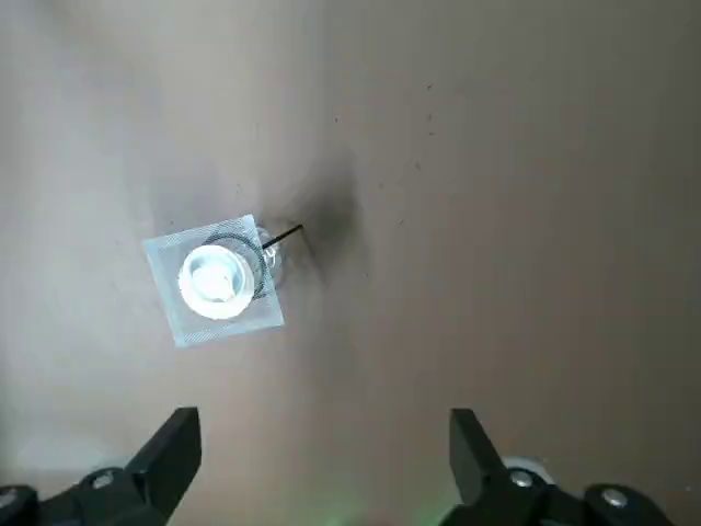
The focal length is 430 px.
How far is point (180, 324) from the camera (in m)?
0.48
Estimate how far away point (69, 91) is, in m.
0.56
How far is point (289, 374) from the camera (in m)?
0.62
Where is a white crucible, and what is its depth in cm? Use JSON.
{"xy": [195, 287], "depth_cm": 46.4}
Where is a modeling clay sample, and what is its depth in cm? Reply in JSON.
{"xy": [216, 283], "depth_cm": 46.2}
